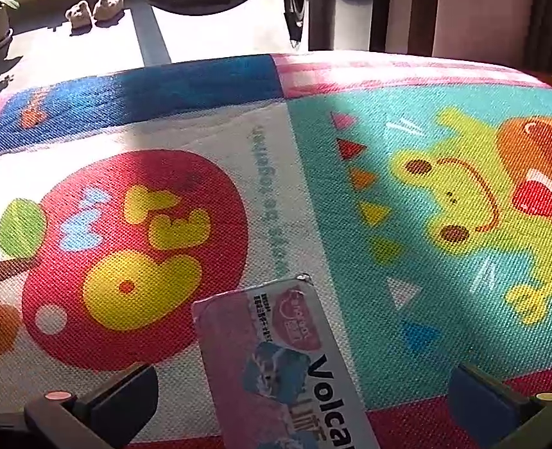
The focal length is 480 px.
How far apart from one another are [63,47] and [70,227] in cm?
169.8

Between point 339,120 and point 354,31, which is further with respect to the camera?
point 354,31

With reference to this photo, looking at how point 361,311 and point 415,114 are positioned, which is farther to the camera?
point 415,114

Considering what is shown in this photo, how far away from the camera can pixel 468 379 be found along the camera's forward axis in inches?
4.38

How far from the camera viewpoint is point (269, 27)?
62.22 inches

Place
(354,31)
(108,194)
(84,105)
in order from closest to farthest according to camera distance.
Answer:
(108,194), (84,105), (354,31)

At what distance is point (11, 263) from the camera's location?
0.21 meters

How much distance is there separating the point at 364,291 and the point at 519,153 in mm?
130

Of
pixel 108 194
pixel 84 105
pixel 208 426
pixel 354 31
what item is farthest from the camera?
pixel 354 31

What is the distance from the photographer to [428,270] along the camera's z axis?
0.20m

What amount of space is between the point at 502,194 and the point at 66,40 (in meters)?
1.85

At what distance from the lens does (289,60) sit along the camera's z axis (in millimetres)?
320

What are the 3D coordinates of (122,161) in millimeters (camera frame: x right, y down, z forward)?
(-86, -36, 259)

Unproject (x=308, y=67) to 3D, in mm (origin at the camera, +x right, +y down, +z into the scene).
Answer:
(21, -106, 311)

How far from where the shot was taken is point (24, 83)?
4.823 feet

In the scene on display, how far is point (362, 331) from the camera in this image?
0.597 ft

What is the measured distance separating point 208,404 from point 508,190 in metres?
0.18

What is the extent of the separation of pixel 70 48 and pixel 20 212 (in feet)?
5.36

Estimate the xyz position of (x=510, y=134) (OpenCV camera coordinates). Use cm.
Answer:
(13.6, -5.5, 25.4)

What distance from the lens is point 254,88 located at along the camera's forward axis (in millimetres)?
297

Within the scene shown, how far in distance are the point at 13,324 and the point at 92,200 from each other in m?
0.08

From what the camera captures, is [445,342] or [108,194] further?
[108,194]

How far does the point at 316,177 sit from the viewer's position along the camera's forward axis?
24.1 cm
